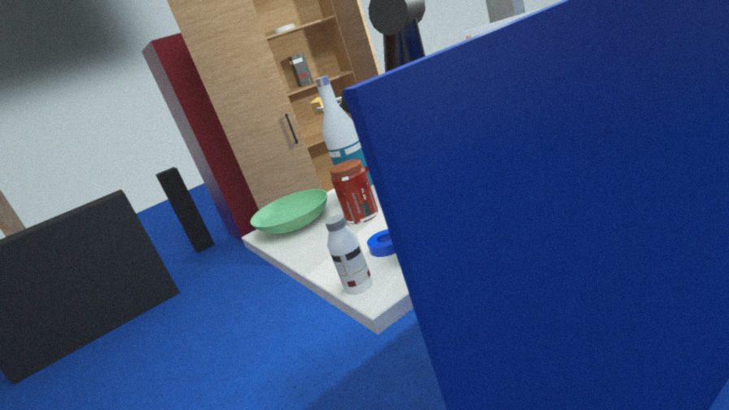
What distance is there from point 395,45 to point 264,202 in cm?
141.3

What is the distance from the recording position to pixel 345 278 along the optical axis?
26.32 inches

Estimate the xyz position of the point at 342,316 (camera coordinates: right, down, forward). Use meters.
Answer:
(-0.090, 0.466, 1.801)

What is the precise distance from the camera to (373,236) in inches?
31.64

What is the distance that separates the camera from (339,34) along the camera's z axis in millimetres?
2235

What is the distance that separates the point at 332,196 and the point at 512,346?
69.2 cm

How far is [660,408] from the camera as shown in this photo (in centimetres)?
84.2

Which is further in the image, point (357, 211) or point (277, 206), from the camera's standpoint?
point (277, 206)

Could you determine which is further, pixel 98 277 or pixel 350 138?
pixel 98 277

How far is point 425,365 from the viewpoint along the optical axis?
141.0 cm

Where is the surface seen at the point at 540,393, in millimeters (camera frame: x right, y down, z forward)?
(241, 258, 592)

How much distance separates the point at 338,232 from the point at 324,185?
6.320ft

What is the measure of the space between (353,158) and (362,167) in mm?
60

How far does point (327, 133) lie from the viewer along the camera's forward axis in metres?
0.944

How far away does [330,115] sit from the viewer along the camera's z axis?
93.6cm

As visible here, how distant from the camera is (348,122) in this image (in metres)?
0.945

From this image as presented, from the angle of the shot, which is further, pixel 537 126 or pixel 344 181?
pixel 344 181
